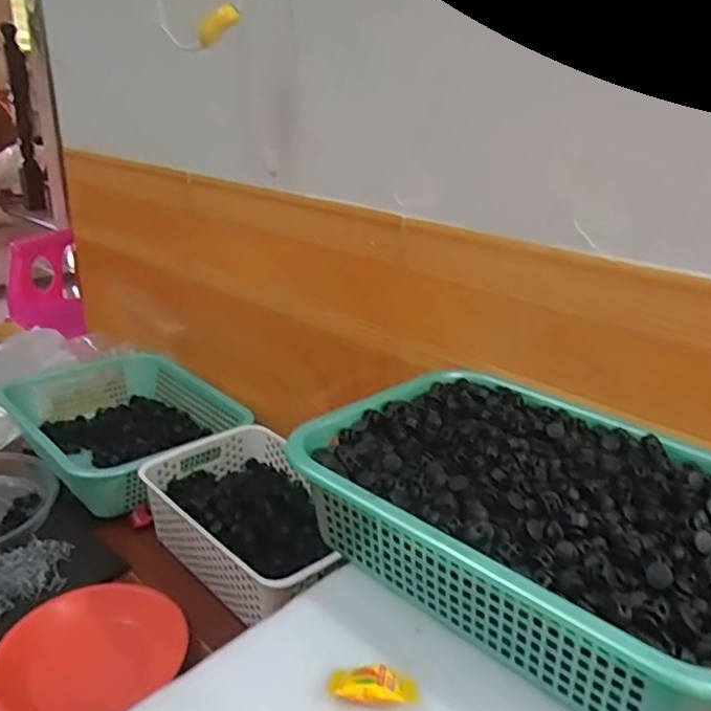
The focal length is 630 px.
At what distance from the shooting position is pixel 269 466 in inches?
38.88

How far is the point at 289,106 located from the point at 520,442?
56.8 cm

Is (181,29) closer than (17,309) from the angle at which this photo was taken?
Yes

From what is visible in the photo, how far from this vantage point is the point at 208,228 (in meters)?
1.294

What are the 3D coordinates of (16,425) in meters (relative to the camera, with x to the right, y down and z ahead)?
(-0.619, 0.128, 1.158)

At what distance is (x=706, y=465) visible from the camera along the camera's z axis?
22.21 inches

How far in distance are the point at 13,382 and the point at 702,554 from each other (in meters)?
1.109

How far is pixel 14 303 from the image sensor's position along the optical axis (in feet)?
7.828

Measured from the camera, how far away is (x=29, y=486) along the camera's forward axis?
966mm

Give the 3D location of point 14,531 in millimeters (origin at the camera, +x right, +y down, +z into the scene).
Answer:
(-460, 237, 856)

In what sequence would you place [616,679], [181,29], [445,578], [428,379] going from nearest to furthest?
1. [616,679]
2. [445,578]
3. [428,379]
4. [181,29]

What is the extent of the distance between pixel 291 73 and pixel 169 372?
684 mm

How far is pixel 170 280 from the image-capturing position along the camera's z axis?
144.8 centimetres

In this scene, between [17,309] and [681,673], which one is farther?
[17,309]

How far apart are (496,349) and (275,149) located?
1.423 ft

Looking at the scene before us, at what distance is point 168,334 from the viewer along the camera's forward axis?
4.856 ft

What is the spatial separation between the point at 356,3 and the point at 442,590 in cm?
73.3

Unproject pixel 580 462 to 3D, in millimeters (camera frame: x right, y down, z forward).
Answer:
(200, 95, 556)

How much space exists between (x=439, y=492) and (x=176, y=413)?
762 millimetres

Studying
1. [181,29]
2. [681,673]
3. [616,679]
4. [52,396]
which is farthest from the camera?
[52,396]

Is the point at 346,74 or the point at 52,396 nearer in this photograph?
the point at 346,74

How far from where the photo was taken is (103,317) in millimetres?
1566

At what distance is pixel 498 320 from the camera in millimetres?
836
